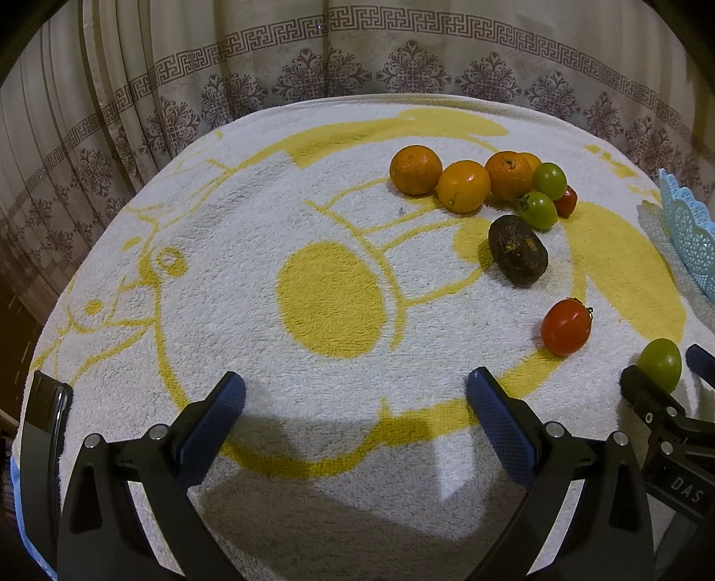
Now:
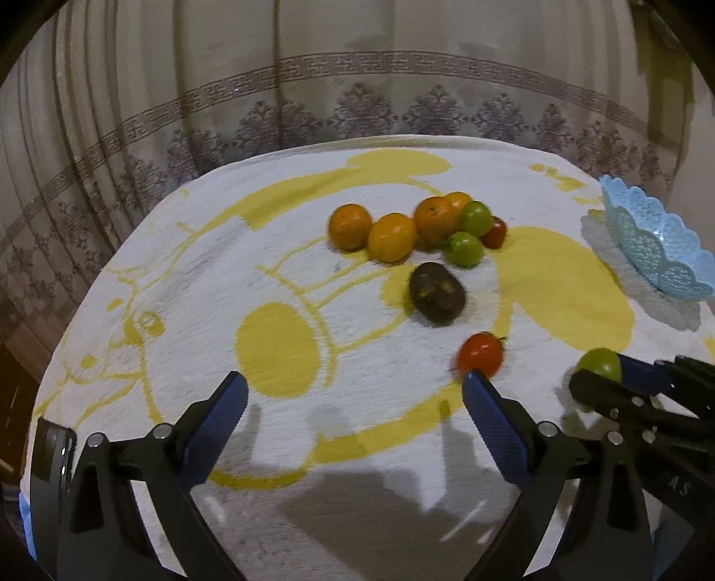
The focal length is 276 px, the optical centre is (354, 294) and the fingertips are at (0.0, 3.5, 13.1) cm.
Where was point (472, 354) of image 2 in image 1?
[561, 323]
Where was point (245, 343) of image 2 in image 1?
[289, 287]
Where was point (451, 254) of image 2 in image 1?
[525, 214]
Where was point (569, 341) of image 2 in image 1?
[635, 326]
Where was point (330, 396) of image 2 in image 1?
[397, 359]
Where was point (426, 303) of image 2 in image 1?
[511, 259]
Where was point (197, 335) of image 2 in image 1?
[227, 276]
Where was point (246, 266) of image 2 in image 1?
[289, 203]
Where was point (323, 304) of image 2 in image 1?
[387, 248]
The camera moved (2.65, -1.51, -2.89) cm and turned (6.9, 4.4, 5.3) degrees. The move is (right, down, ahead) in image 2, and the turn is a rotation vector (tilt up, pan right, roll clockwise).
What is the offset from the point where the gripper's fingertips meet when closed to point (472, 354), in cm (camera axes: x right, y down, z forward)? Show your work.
Match in image 1: (561, 323)
Lens distortion: too large to triangulate
Depth by eye ~ 13.1 cm
Right of the camera ~ 6.1 cm
Down from the camera ~ 3.1 cm
Offset = (right, down, depth) - fingertips = (6.1, 3.1, 13.1) - (0.0, 3.5, 13.1) = (6.1, -0.4, 0.0) cm
Between the fingers? no
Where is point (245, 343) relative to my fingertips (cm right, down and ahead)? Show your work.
Match in image 1: (289, 287)
Lens distortion: too large to triangulate
Depth by eye ~ 16.6 cm
Right of the camera ~ -7.1 cm
Down from the camera ~ 3.2 cm
Offset = (right, down, depth) - fingertips = (-7.1, 3.2, 16.6) - (0.0, 3.5, 13.1) = (-7.1, -0.3, 3.5) cm
Between the fingers? no
